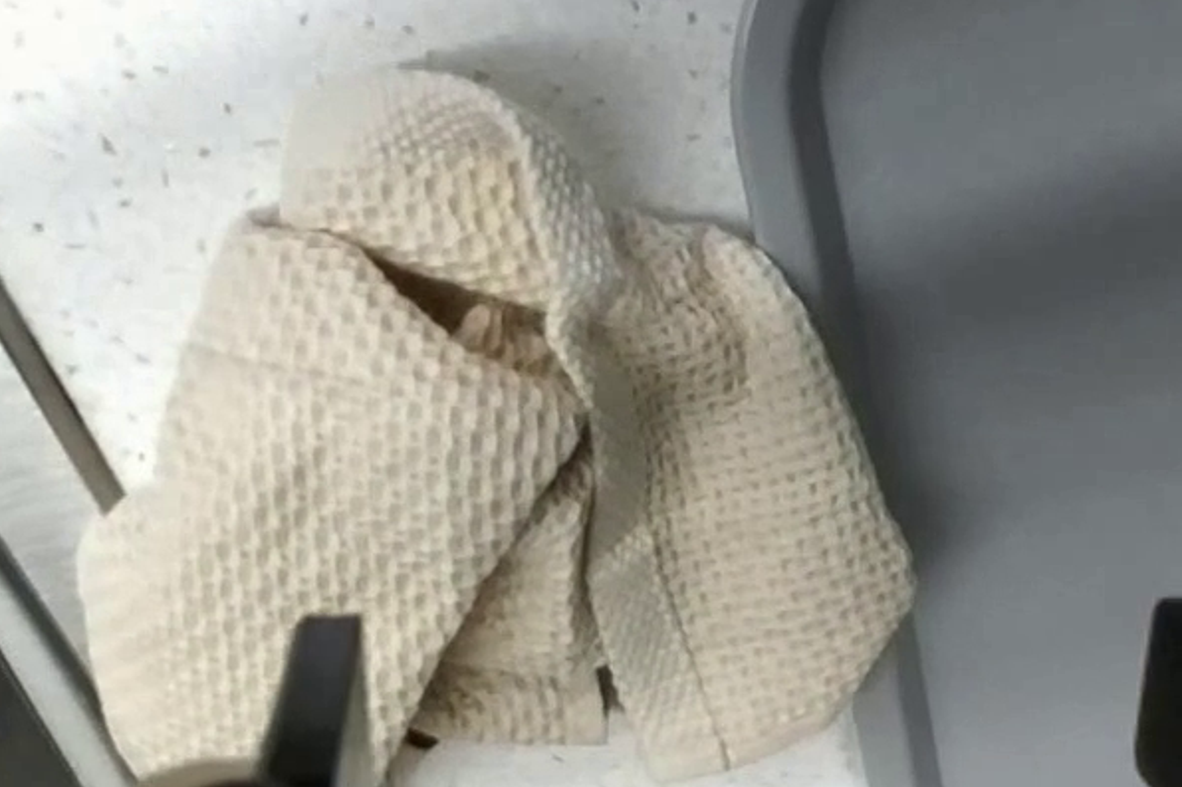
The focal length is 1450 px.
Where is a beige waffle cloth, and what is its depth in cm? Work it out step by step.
Position in the image: (510, 435)
Edge pixels: (164, 422), (852, 425)
Size in pixels = sqrt((852 - 164)^2 + (425 - 422)^2) = 688 px
Actual size ≈ 13.8 cm
Depth = focal length * actual size / size in pixels = 1450 * 13.8 / 688 = 29.1 cm
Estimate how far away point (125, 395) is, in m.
0.328
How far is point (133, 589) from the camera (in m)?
0.292
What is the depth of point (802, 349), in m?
0.294
